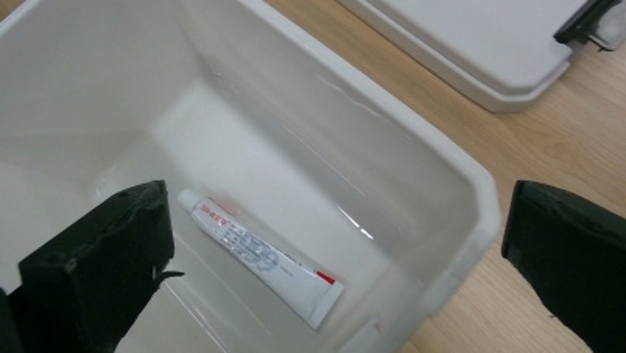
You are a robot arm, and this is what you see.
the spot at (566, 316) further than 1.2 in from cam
Yes
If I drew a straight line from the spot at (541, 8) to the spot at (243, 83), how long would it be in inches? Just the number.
9.0
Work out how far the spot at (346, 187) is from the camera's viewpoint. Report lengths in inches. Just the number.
9.9
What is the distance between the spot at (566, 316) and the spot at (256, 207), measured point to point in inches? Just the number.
8.3
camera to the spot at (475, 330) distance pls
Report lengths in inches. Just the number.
8.7
